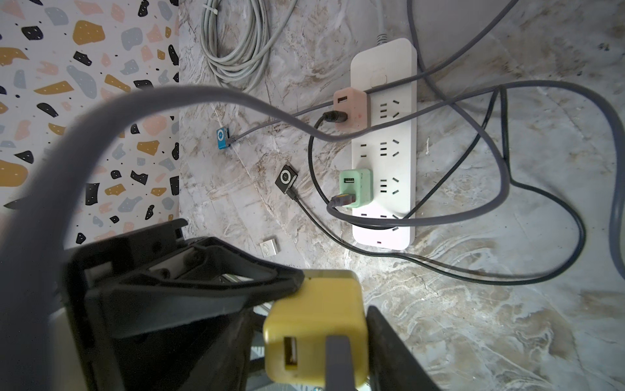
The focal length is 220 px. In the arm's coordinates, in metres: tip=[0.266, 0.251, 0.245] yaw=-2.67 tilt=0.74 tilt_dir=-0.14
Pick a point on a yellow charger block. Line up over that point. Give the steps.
Yellow charger block: at (322, 311)
Where the gripper would land: (412, 231)
Gap right in the image ≈ 0.008 m (measured parallel to the ground, though from here the point appears left of the landing spot)
Gap up in the image ≈ 0.006 m (measured parallel to the ground, though from here the point appears below the landing spot)
Image right, in the arm's axes = (cos(yaw), sin(yaw)) = (cos(-2.67), sin(-2.67)) = (-0.891, -0.454)
Image up, in the arm's axes = (-sin(yaw), cos(yaw)) = (0.454, -0.891)
Move = gap right · image right + gap up · image up = 0.008 · (-0.891, -0.454) + 0.006 · (0.454, -0.891) = (-0.004, -0.009) m
Target = tip + move = (0.266, 0.251) + (-0.004, -0.009) = (0.262, 0.242) m
Distance to move = √((-0.004)² + (-0.009)²) = 0.010 m
Lined up before moving (within 0.02 m)? 0.010 < 0.02, so yes
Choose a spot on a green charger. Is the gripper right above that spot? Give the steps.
Green charger: at (354, 180)
Where the gripper would land: (412, 231)
Gap right in the image ≈ -0.050 m
Gap up in the image ≈ 0.056 m
Image right, in the arm's axes = (cos(yaw), sin(yaw)) = (cos(-2.67), sin(-2.67)) = (-0.891, -0.454)
Image up, in the arm's axes = (-sin(yaw), cos(yaw)) = (0.454, -0.891)
Move = gap right · image right + gap up · image up = -0.050 · (-0.891, -0.454) + 0.056 · (0.454, -0.891) = (0.070, -0.027) m
Target = tip + move = (0.266, 0.251) + (0.070, -0.027) = (0.336, 0.224) m
Distance to move = √(0.070² + (-0.027)²) = 0.075 m
Lined up (within 0.02 m)? 0.075 ≥ 0.02, so no
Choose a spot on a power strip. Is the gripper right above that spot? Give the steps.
Power strip: at (385, 150)
Where the gripper would land: (412, 231)
Gap right in the image ≈ -0.031 m
Gap up in the image ≈ 0.090 m
Image right, in the arm's axes = (cos(yaw), sin(yaw)) = (cos(-2.67), sin(-2.67)) = (-0.891, -0.454)
Image up, in the arm's axes = (-sin(yaw), cos(yaw)) = (0.454, -0.891)
Move = gap right · image right + gap up · image up = -0.031 · (-0.891, -0.454) + 0.090 · (0.454, -0.891) = (0.068, -0.066) m
Target = tip + move = (0.266, 0.251) + (0.068, -0.066) = (0.334, 0.185) m
Distance to move = √(0.068² + (-0.066)²) = 0.095 m
Lined up (within 0.02 m)? 0.095 ≥ 0.02, so no
